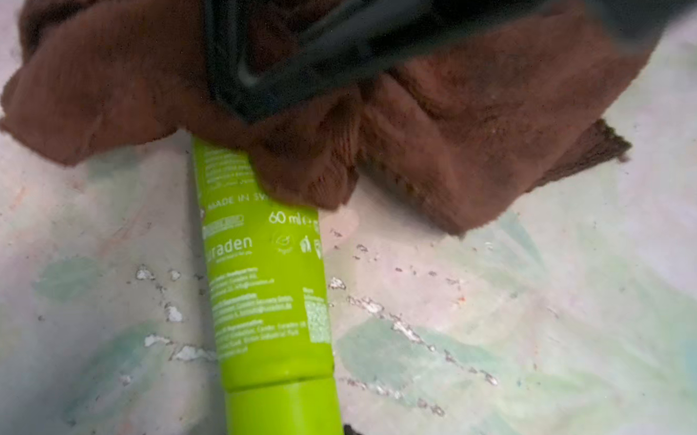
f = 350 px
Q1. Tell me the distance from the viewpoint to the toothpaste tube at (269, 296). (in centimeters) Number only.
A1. 8.4

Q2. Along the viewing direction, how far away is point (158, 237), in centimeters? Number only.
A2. 10.4

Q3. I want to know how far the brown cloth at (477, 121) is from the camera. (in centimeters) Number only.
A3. 11.6

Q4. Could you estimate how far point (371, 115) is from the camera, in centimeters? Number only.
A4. 10.2

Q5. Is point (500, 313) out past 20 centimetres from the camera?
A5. nope

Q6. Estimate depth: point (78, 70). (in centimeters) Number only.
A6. 7.9

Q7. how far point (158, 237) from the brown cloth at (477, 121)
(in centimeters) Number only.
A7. 10.4

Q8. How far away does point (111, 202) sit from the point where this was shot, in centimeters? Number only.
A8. 10.4

